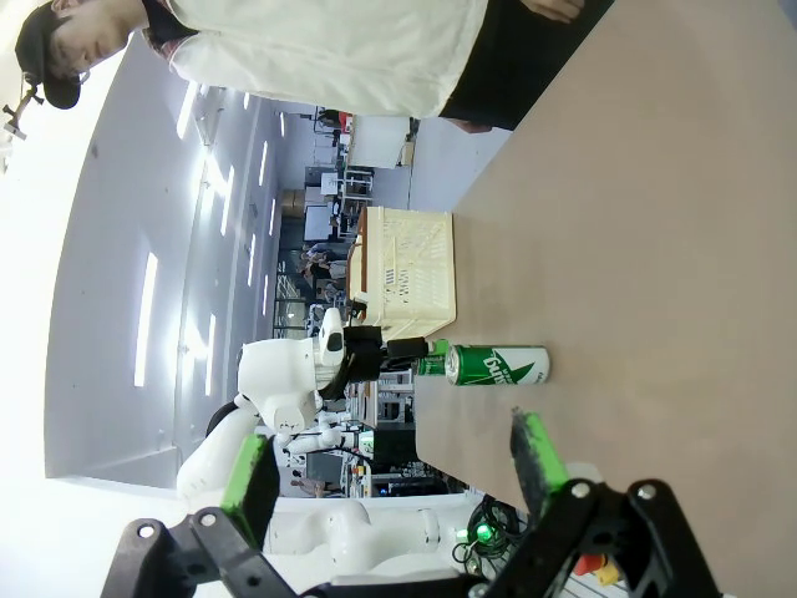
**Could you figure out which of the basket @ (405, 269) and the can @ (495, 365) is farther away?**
basket

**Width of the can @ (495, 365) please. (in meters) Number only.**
0.049

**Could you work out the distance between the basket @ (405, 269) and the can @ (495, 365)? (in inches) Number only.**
17.3

